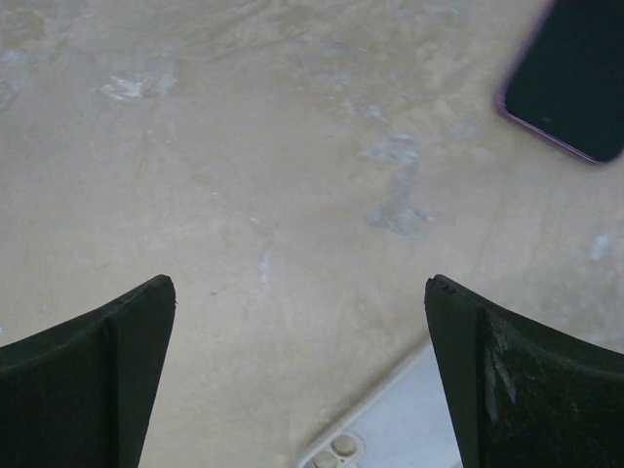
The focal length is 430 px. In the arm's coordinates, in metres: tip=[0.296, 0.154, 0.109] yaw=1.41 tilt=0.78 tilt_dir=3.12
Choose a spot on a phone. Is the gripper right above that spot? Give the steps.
Phone: at (599, 60)
Where the gripper would land: (325, 246)
Gap right in the picture ≈ 0.137 m
Gap up in the picture ≈ 0.096 m
Picture right, in the arm's axes = (cos(yaw), sin(yaw)) = (cos(1.41), sin(1.41)) = (0.160, 0.987)
Picture up, in the arm's axes = (-sin(yaw), cos(yaw)) = (-0.987, 0.160)
Move = gap right · picture right + gap up · picture up = 0.137 · (0.160, 0.987) + 0.096 · (-0.987, 0.160) = (-0.073, 0.151) m
Goal = tip + move = (0.296, 0.154) + (-0.073, 0.151) = (0.223, 0.305) m
Length of the move = √((-0.073)² + 0.151²) = 0.168 m
Lined up (within 0.02 m)? 0.168 ≥ 0.02, so no
